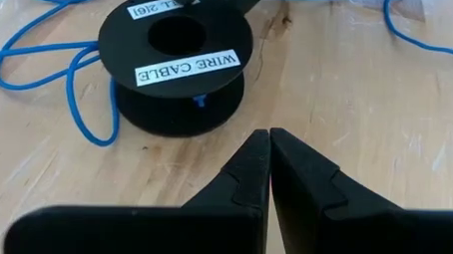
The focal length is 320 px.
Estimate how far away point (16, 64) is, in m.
0.166
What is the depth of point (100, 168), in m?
0.137
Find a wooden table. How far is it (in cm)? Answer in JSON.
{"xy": [427, 134], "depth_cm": 16.5}
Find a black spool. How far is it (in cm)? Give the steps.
Location: (176, 64)
Edge pixels: (103, 63), (246, 63)
Apparent span = 246 - 103 = 143 px
True span ≈ 5.9 cm
Depth = focal length * true span / apparent span = 320 * 5.9 / 143 = 13.2 cm
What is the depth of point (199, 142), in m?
0.150
